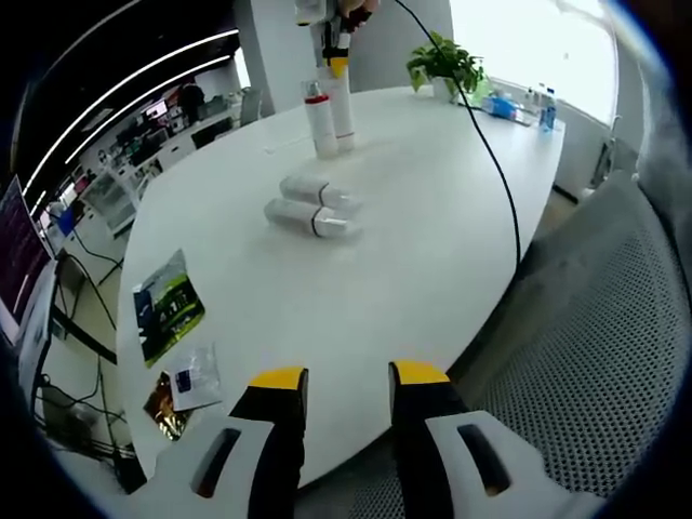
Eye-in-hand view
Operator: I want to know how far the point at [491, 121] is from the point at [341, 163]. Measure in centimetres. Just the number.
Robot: 63.4
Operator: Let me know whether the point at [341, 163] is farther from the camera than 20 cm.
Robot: Yes
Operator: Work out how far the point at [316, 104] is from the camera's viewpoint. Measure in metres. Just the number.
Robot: 0.338
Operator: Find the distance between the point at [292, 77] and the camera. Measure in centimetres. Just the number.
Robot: 208.5
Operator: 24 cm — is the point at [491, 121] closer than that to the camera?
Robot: No
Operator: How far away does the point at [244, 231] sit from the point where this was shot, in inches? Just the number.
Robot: 11.7
